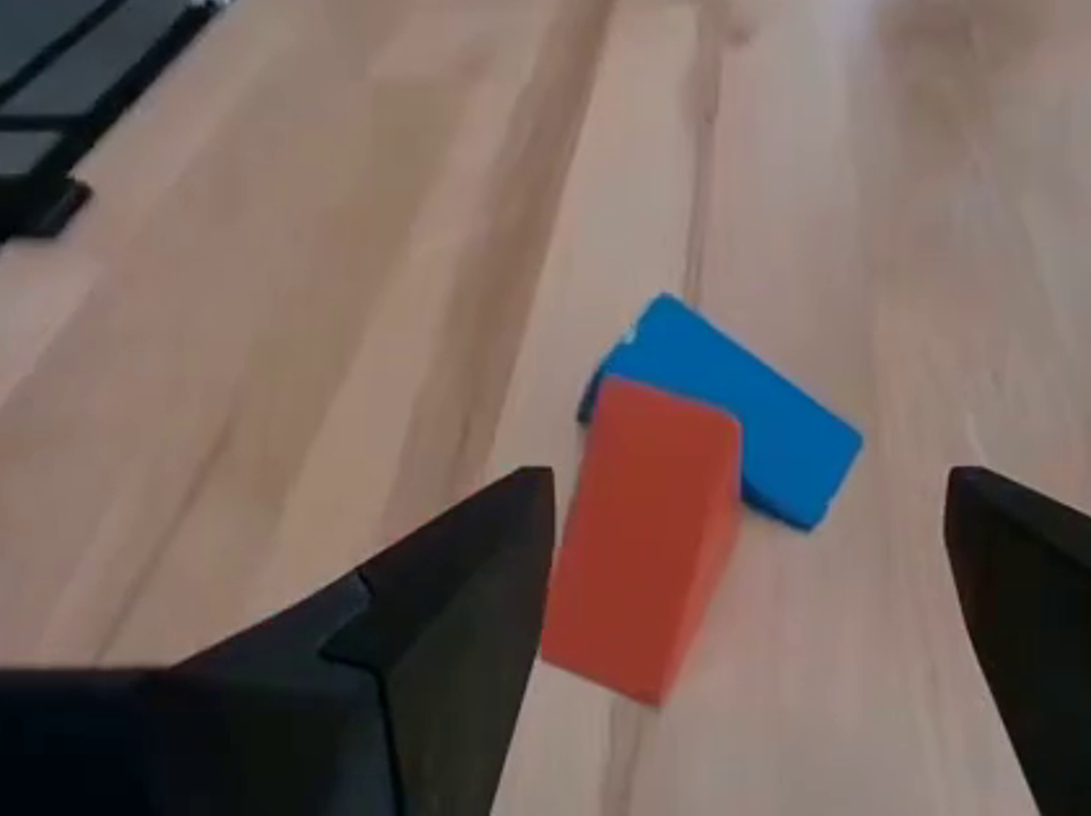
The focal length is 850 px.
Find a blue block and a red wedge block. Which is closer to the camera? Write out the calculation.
Blue block: at (680, 358), depth ≈ 18.8 cm
Red wedge block: at (656, 493), depth ≈ 15.9 cm
Depths: 15.9 < 18.8
Closer: red wedge block
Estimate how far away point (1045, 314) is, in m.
0.219
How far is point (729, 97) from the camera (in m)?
0.299
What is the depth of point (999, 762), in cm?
14.9
